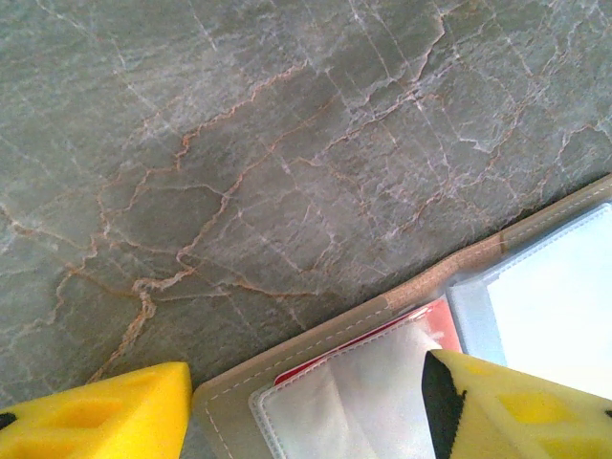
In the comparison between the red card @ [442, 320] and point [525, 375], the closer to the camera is point [525, 375].
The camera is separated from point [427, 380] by 8.9 centimeters.
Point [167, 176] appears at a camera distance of 8.8 centimeters.
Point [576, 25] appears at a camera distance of 11.7 centimeters.
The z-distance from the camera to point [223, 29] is 8.7 centimeters.
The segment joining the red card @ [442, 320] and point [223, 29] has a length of 9.8 centimeters.
